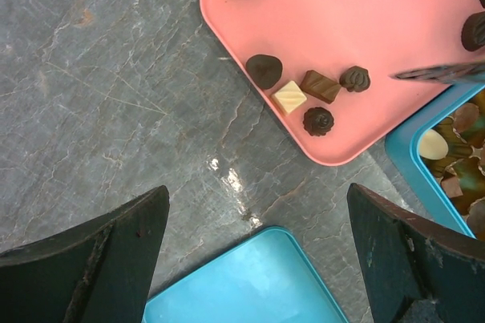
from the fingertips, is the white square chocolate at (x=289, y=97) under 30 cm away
yes

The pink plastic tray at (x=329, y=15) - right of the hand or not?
yes

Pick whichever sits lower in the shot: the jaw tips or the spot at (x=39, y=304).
In the shot, the spot at (x=39, y=304) appears lower than the jaw tips.

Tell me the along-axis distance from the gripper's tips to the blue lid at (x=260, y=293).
About 1.4 cm, forward only.

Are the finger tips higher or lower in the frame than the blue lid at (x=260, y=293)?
The finger tips are higher in the frame.

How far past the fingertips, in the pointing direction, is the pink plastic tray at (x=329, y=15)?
Still 21.6 cm.

